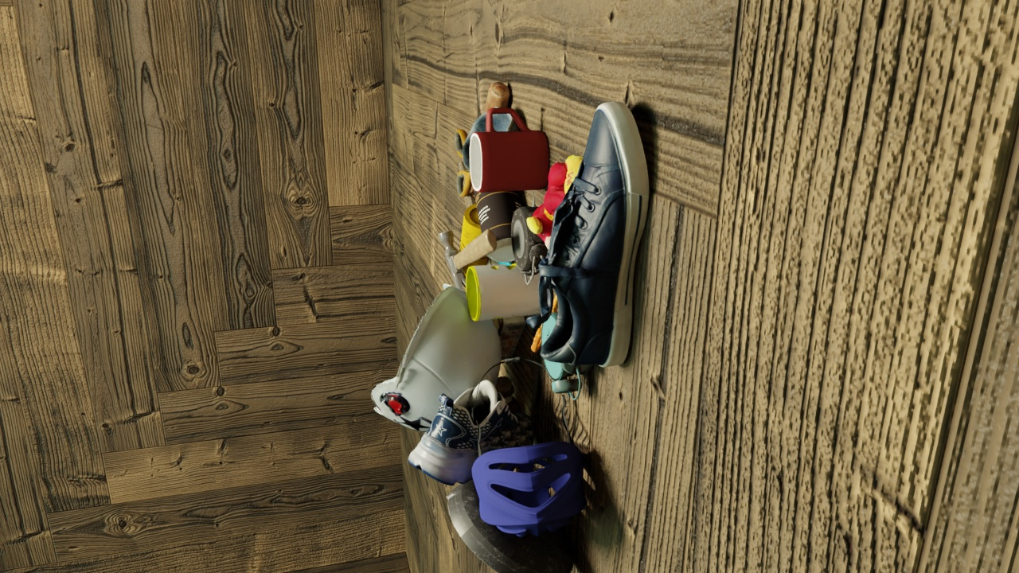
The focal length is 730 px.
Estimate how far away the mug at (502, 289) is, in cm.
109.8
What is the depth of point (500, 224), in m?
1.12
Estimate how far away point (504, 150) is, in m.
1.00
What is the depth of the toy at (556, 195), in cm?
89.0
